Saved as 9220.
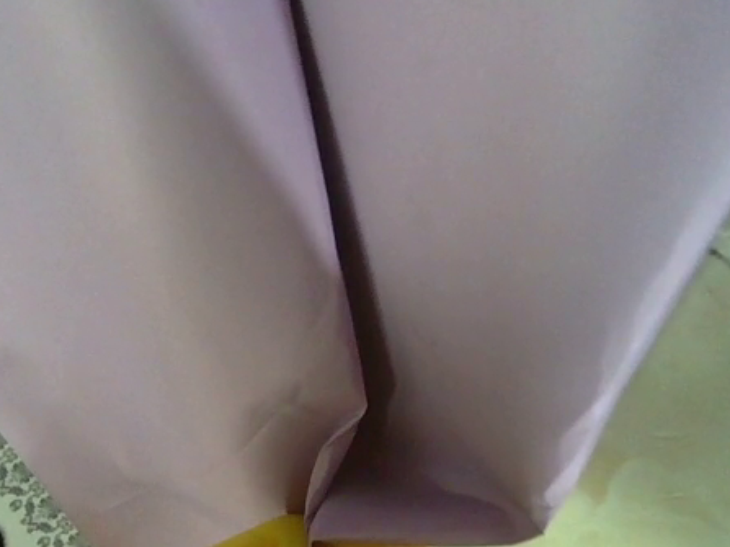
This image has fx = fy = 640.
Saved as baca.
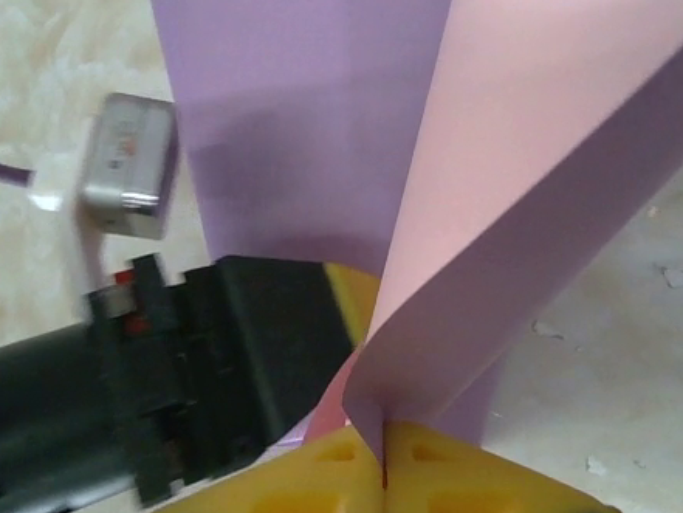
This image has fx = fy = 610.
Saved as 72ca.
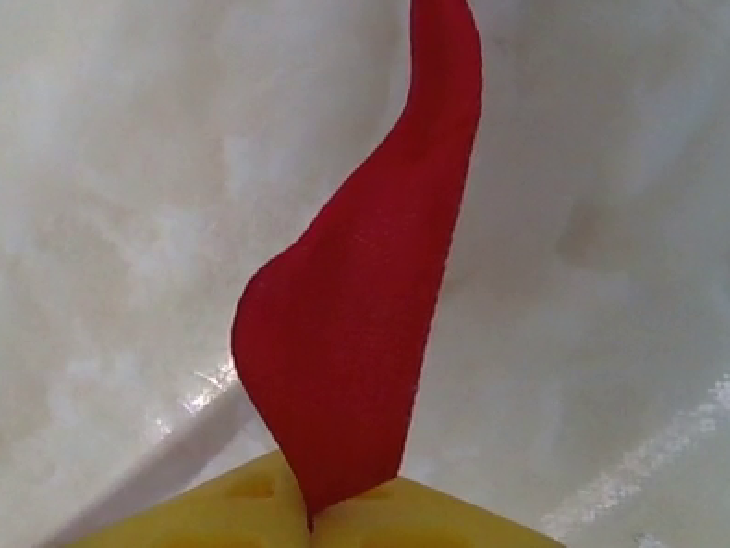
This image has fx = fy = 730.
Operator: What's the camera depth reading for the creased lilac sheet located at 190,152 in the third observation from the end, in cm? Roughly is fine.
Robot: ~8 centimetres
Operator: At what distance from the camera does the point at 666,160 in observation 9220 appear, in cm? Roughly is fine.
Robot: ~6 centimetres
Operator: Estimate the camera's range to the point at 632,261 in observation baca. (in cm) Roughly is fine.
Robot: ~21 centimetres
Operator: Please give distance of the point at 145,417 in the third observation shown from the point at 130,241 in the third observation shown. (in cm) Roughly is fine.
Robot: ~4 centimetres
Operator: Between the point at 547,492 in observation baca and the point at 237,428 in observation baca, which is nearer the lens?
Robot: the point at 547,492 in observation baca
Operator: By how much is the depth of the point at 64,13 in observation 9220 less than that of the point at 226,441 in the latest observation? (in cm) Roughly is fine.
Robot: 6 centimetres
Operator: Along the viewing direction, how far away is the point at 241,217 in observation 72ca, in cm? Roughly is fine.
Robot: ~13 centimetres
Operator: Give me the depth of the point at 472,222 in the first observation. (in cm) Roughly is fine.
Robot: ~7 centimetres
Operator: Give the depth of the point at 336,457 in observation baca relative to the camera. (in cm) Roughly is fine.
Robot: ~8 centimetres
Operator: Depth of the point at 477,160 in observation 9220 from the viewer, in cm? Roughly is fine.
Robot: ~7 centimetres
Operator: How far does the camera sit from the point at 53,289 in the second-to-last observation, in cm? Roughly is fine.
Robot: ~37 centimetres
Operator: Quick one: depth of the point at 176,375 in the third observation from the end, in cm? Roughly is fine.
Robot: ~10 centimetres
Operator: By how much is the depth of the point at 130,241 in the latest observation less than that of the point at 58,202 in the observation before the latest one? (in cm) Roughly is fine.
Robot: 6 centimetres
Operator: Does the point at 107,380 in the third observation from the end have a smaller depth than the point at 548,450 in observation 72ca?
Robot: yes
